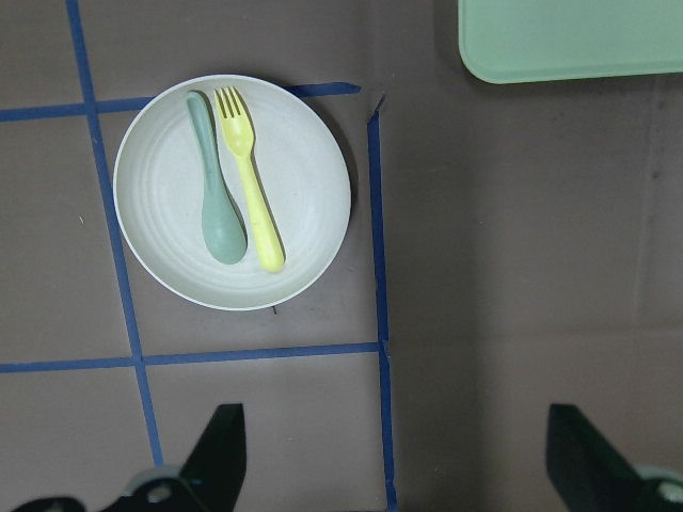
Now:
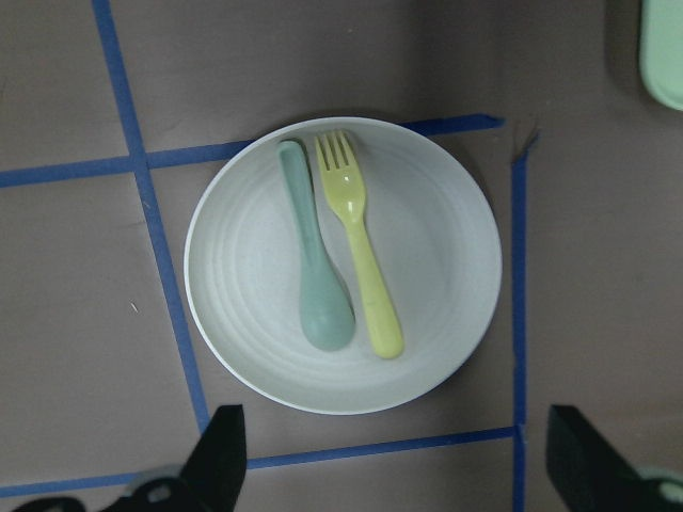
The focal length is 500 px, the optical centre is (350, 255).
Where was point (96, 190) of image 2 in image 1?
[59, 127]
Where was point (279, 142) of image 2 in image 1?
[186, 92]
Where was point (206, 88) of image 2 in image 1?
[140, 54]
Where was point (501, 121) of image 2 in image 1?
[358, 88]
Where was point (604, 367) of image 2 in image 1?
[452, 295]
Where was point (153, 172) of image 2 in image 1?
[100, 115]
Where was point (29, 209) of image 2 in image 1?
[10, 139]
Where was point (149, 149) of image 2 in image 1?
[98, 99]
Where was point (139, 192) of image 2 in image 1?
[89, 130]
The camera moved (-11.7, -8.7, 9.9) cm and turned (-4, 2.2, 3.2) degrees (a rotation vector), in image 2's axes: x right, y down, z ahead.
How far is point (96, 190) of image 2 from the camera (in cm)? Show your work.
In image 1: (59, 127)
Lens distortion: small
With the camera's turn undone = (59, 127) rotated by (4, -2.2, -3.2) degrees = (18, 103)
Disparity in y = 103 - 190 = -87 px
Pixels from centre = 103 - 255 = -152 px
Depth = (focal length * move down - pixels from centre * move ahead) / disparity = (500 * (-8.7) - (-152) * 9.9) / (-87) = (-4350 - (-1504.8)) / (-87) = -2845.2 / (-87) = 32.7 cm
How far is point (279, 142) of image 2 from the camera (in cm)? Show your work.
In image 1: (186, 92)
Lens distortion: small
With the camera's turn undone = (186, 92) rotated by (4, -2.2, -3.2) degrees = (150, 60)
Disparity in x = 150 - 279 = -129 px
Pixels from centre = 150 - 350 = -200 px
Depth = (focal length * move right - pixels from centre * move ahead) / disparity = (500 * (-11.7) - (-200) * 9.9) / (-129) = (-5850 - (-1980)) / (-129) = -3870 / (-129) = 30.0 cm
